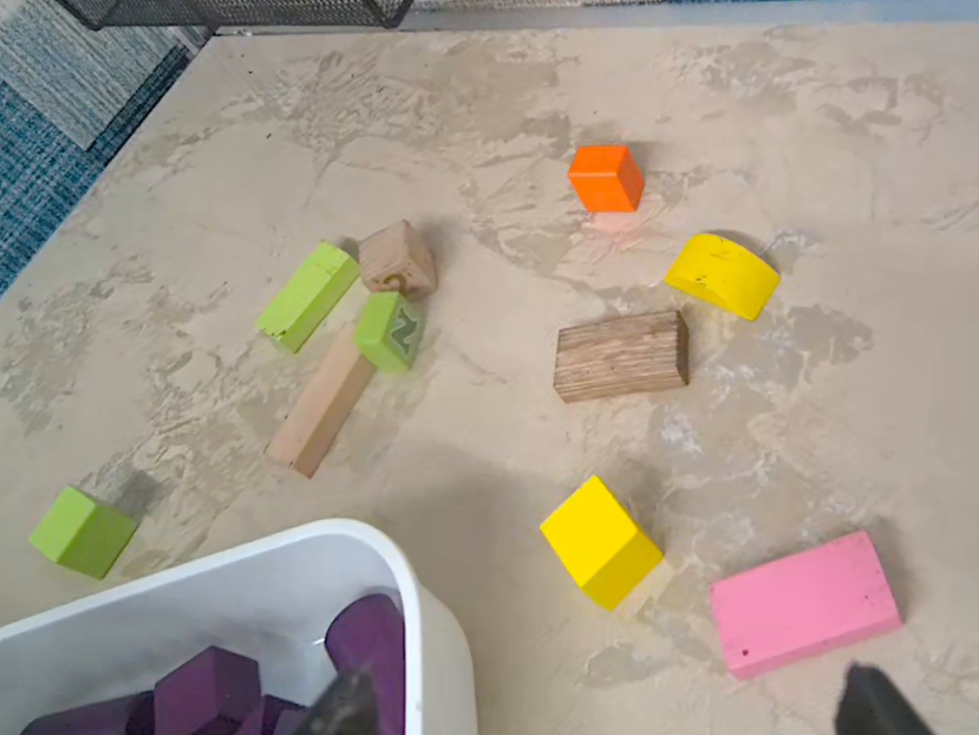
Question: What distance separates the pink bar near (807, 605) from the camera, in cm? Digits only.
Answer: 27.8

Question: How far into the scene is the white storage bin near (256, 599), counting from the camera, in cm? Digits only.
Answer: 33.9

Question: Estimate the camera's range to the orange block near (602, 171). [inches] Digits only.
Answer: 16.2

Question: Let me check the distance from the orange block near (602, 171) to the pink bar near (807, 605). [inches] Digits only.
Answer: 8.6

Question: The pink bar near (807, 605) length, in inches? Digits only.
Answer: 2.4

